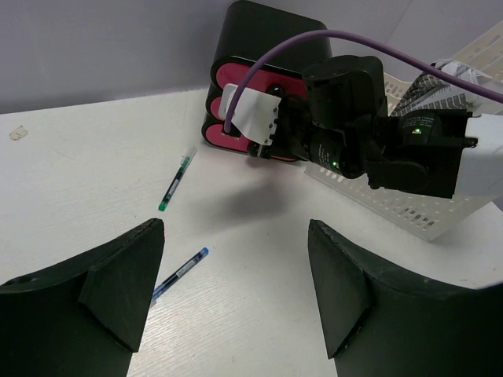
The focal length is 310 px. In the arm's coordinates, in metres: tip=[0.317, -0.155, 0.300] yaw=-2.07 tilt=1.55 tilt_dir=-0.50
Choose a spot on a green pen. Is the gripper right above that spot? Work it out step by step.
Green pen: at (191, 152)
Going straight down, the gripper lands at: (185, 349)
Offset right in the image ~ -0.031 m
Offset up in the image ~ 0.317 m
Image right, in the arm's axes = (cos(yaw), sin(yaw)) = (cos(-2.07), sin(-2.07)) = (-0.479, -0.878)
Image up, in the arm's axes = (-sin(yaw), cos(yaw)) = (0.878, -0.479)
Move = offset right * image right + offset up * image up = -0.031 * (-0.479, -0.878) + 0.317 * (0.878, -0.479) = (0.293, -0.125) m
Goal = tip + move = (0.317, -0.155) + (0.293, -0.125) = (0.610, -0.280) m
Length of the move = sqrt(0.293**2 + (-0.125)**2) = 0.319 m
Lined up (within 0.02 m)? 0.319 >= 0.02, so no
